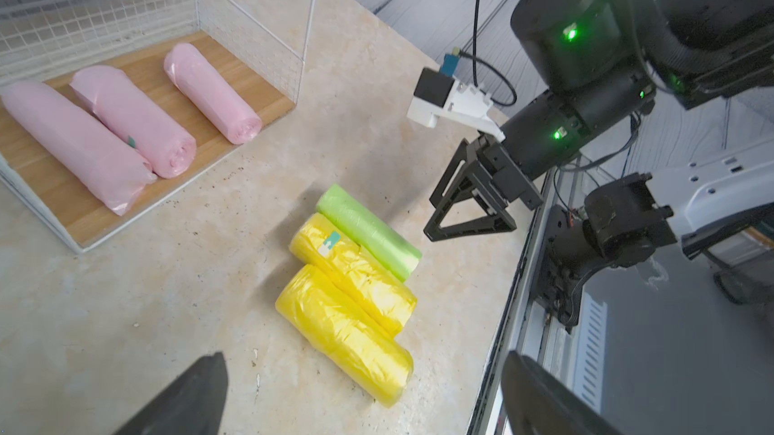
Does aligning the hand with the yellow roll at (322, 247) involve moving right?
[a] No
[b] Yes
[a]

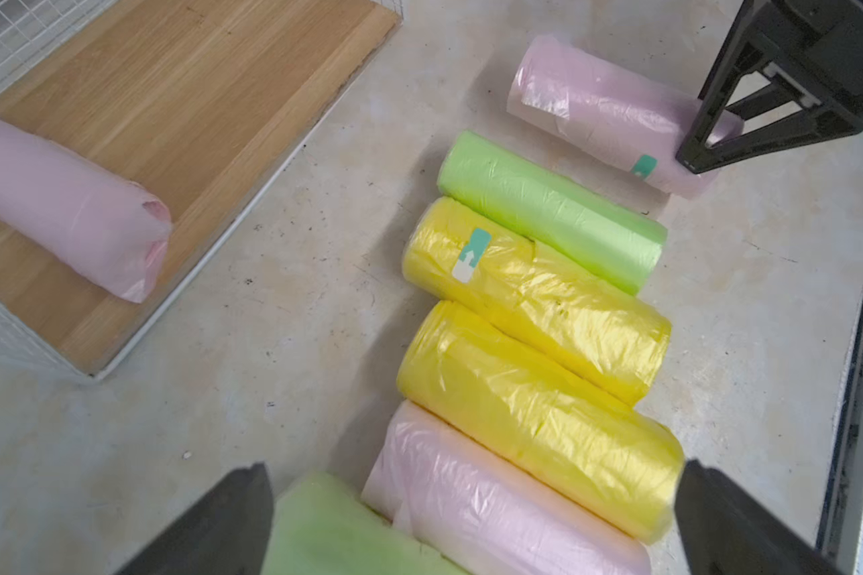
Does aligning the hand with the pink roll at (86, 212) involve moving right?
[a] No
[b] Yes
[a]

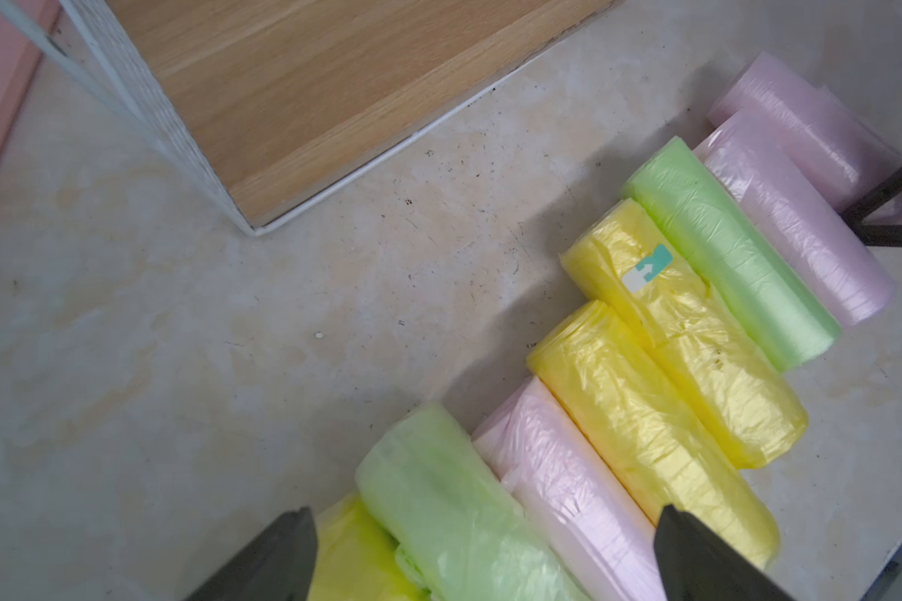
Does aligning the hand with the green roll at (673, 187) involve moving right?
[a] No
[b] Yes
[b]

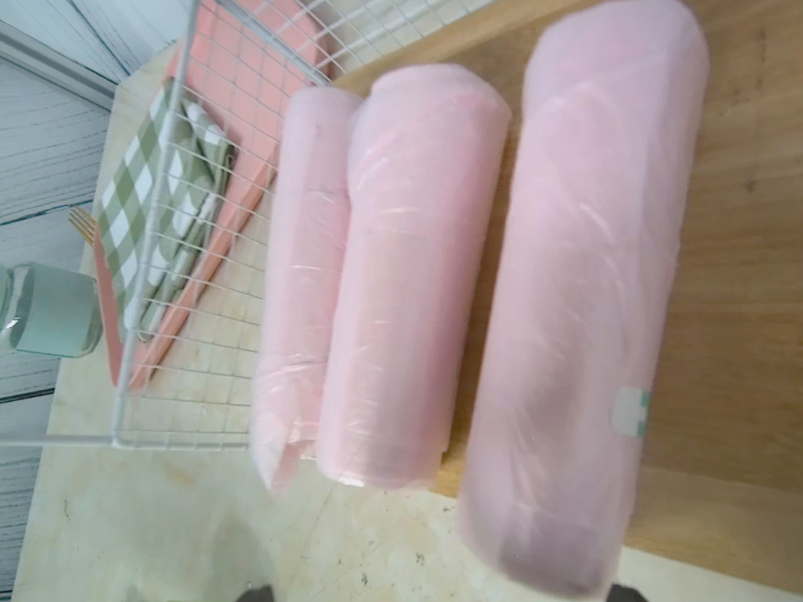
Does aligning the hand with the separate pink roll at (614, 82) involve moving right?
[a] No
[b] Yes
[b]

